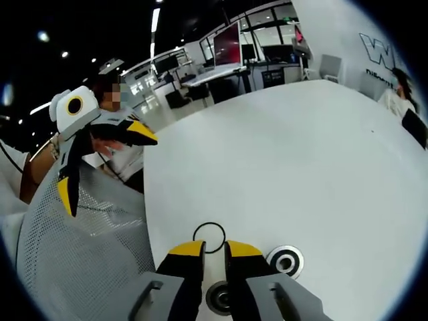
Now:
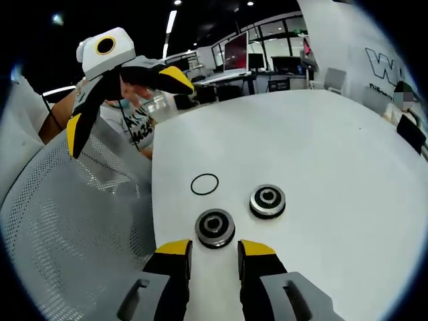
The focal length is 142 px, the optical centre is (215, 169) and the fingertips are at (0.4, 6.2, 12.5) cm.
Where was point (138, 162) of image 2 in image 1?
[129, 198]
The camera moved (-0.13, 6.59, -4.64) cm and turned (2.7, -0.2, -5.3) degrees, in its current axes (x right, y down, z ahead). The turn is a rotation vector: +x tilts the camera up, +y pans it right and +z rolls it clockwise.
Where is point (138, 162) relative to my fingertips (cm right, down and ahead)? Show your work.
In image 1: (129, 198)
Lens distortion: too large to triangulate
Estimated depth: about 27.4 cm
Right of the camera: about -16.6 cm
Down from the camera: about -1.6 cm
Offset = (right, down, depth) - fingertips = (-16.6, -1.6, 27.4) - (0.4, 6.2, 12.5) = (-17.0, -7.8, 14.9) cm
Between the fingers? no
